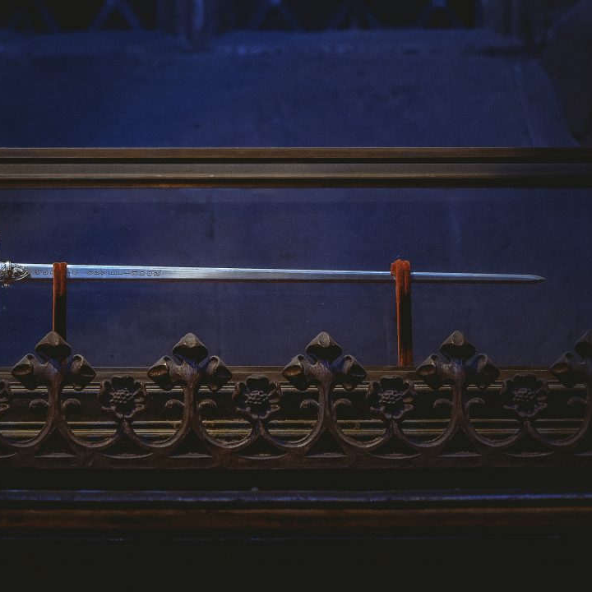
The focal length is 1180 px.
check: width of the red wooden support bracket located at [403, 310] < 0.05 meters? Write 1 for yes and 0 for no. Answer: 1
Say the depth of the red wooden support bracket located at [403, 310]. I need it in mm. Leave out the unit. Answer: 1621
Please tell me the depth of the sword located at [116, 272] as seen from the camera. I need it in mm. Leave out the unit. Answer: 1726
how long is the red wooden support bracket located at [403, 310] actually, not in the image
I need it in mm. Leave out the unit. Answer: 145
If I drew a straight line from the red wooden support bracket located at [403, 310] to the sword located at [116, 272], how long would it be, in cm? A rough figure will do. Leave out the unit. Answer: 42
